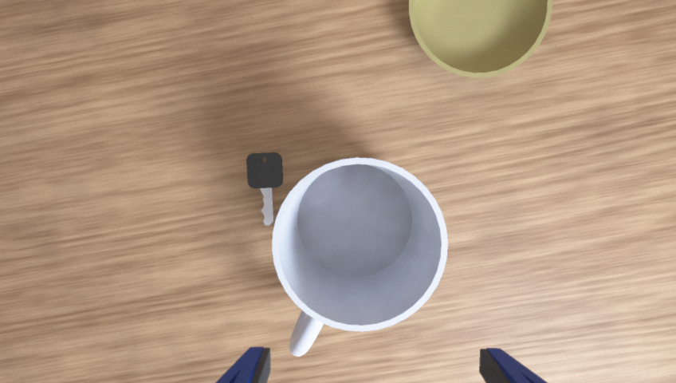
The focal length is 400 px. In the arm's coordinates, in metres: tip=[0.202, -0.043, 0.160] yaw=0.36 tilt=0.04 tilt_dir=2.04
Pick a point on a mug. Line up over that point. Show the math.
Mug: at (357, 247)
Going straight down, the gripper lands at: (356, 244)
Offset right in the image ≈ 0.001 m
Offset up in the image ≈ -0.003 m
Image right, in the arm's axes = (cos(yaw), sin(yaw)) = (cos(0.36), sin(0.36)) = (0.936, 0.352)
Image up, in the arm's axes = (-sin(yaw), cos(yaw)) = (-0.352, 0.936)
Move = offset right · image right + offset up · image up = 0.001 · (0.936, 0.352) + (-0.003) · (-0.352, 0.936) = (0.002, -0.002) m
Goal = tip + move = (0.202, -0.043) + (0.002, -0.002) = (0.204, -0.045) m
Distance to move = √(0.002² + (-0.002)²) = 0.003 m
Lined up before the move (within 0.02 m)? 0.003 < 0.02, so yes
